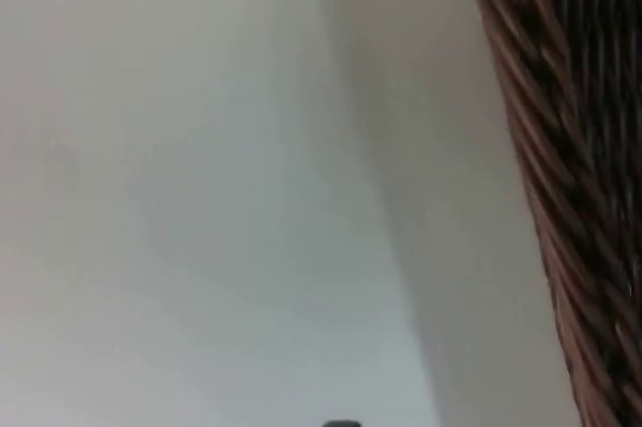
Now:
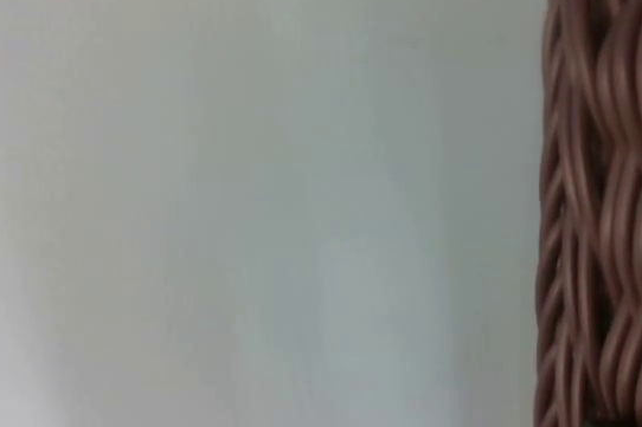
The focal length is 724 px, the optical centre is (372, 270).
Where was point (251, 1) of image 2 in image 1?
out of view
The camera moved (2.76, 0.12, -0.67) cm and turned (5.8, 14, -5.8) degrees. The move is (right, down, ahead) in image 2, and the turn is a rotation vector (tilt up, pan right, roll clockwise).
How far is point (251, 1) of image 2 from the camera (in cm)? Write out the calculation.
In image 1: out of view, so can't triangulate
Estimated depth ≈ 23.1 cm
